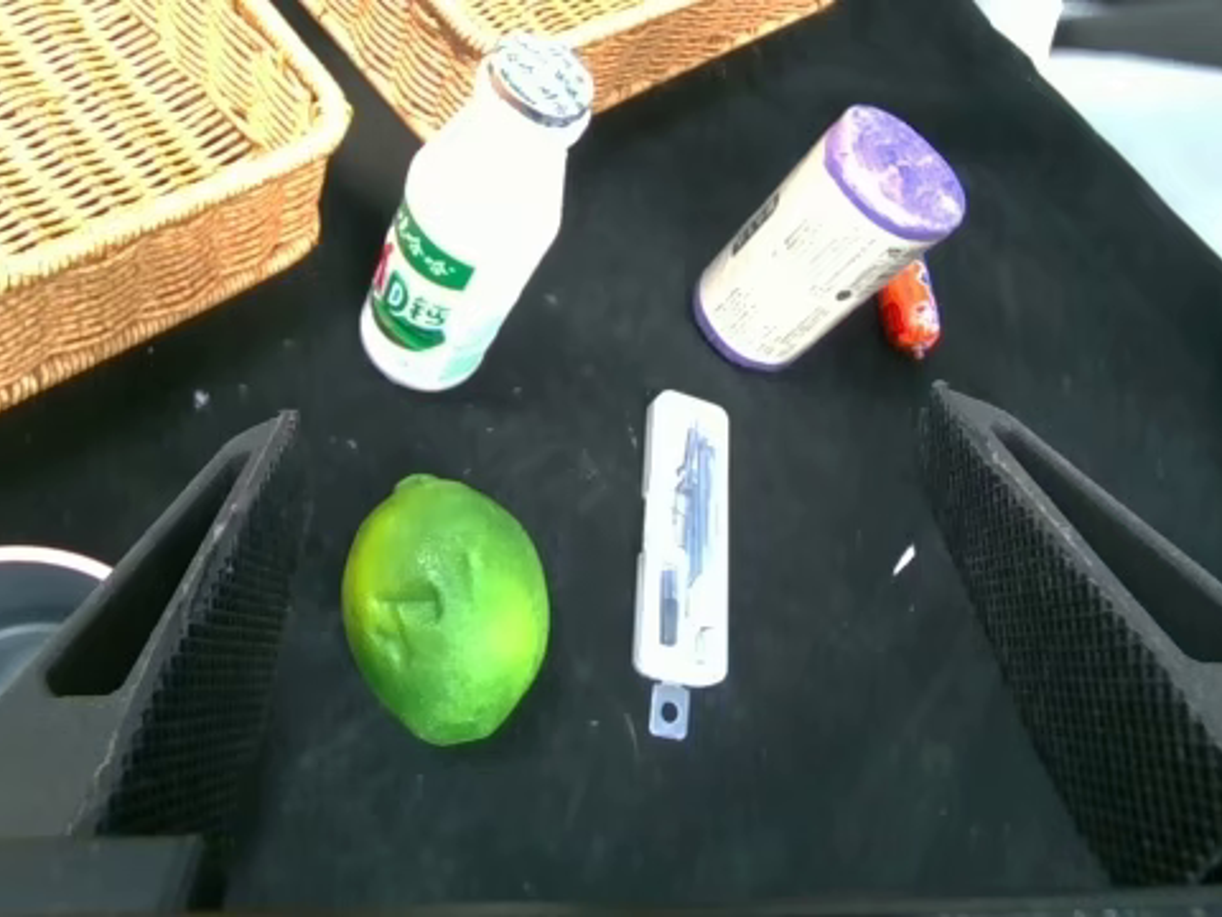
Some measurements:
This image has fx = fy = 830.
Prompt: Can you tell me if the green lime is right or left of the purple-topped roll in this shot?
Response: Left

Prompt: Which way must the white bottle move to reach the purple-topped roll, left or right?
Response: Right

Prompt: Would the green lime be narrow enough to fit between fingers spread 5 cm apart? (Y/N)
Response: N

